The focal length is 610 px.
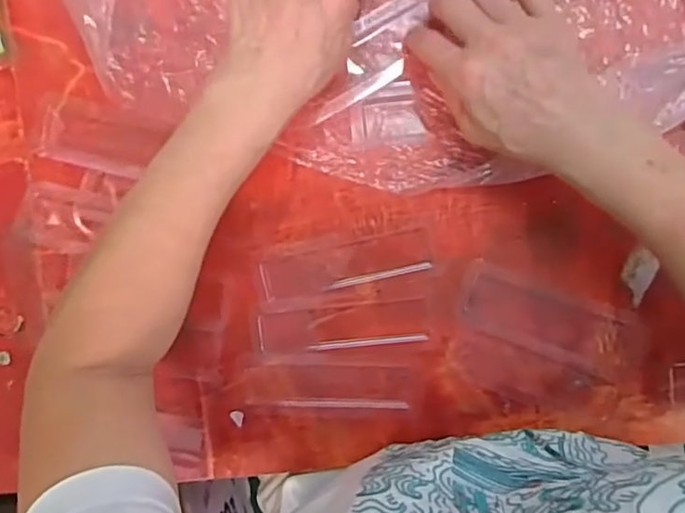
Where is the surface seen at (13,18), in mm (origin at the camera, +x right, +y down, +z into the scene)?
(-241, -175, 450)

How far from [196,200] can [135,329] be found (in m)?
0.08

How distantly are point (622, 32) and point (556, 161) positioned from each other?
141mm

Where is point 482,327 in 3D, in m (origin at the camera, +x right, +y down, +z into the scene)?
(0.103, 0.053, 0.450)

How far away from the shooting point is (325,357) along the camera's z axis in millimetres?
461

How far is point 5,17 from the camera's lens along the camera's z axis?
1.472ft

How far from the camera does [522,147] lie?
0.37 metres

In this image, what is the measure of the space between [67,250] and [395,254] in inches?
9.80

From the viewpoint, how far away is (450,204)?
448 mm

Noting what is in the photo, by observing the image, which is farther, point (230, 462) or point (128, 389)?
point (230, 462)

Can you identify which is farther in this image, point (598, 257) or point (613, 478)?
point (598, 257)

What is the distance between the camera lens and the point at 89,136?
45.1cm

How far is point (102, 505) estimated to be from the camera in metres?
0.29

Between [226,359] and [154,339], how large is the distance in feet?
0.34

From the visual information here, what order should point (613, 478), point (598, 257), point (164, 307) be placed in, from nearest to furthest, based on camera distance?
point (613, 478), point (164, 307), point (598, 257)

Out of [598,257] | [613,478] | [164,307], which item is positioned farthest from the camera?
[598,257]

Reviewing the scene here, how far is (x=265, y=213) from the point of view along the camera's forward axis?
0.45 meters

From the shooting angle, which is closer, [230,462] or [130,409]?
[130,409]

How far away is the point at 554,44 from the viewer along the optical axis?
0.37 m

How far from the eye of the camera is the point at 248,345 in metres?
0.45

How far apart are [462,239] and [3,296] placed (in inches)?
13.78

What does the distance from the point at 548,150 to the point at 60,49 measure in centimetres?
35.2

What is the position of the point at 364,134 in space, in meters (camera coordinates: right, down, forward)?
(0.016, -0.088, 0.444)
